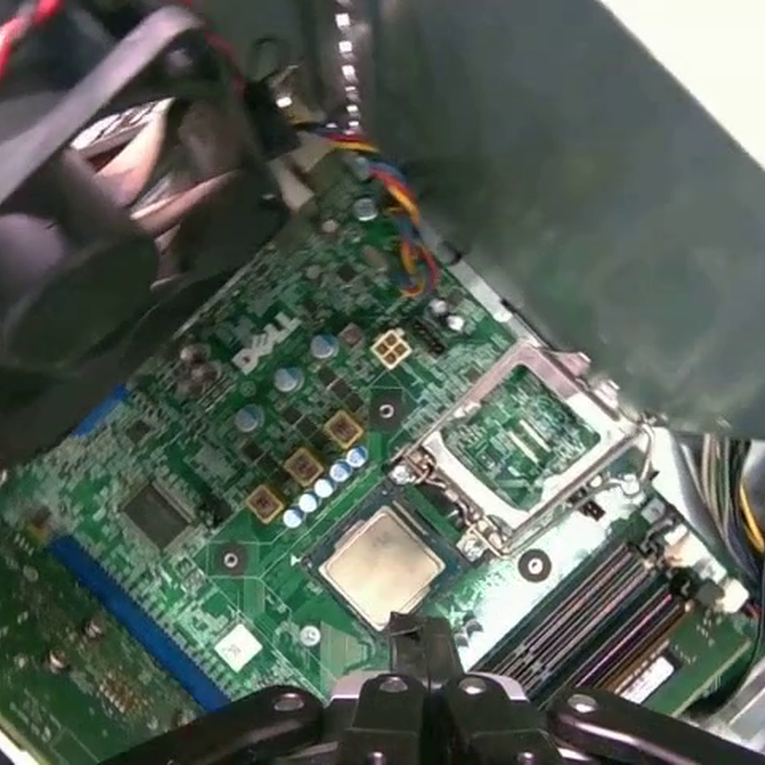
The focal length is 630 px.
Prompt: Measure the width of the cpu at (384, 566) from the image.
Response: About 36 millimetres

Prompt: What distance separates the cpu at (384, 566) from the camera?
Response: About 215 millimetres

